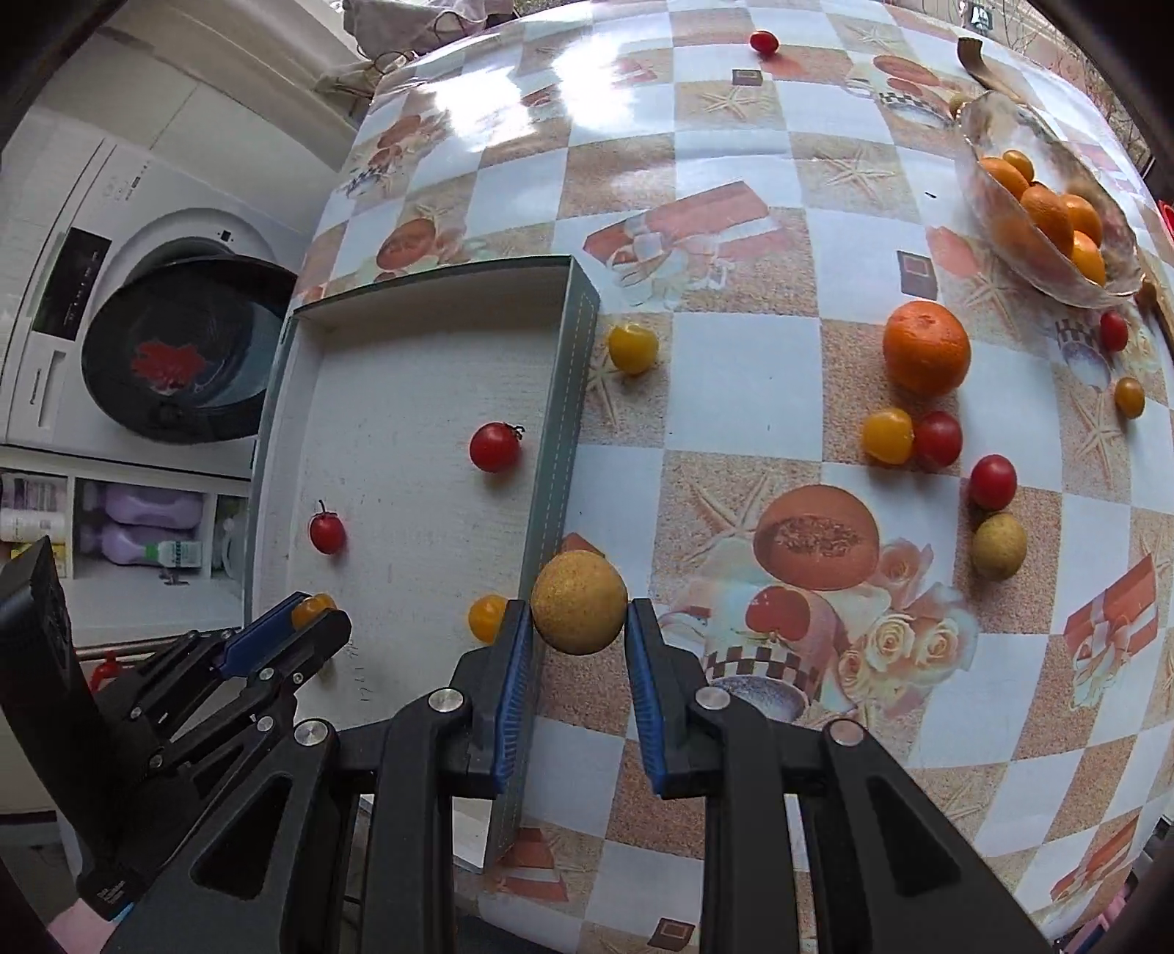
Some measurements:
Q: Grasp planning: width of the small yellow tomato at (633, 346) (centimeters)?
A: The small yellow tomato at (633, 346): about 2.0 cm.
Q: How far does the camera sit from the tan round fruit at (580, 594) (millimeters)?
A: The depth is 112 mm.
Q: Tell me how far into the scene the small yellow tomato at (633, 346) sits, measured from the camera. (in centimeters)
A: I'd say 17.3 cm.
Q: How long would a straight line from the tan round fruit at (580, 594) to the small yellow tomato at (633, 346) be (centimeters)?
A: ~10.8 cm
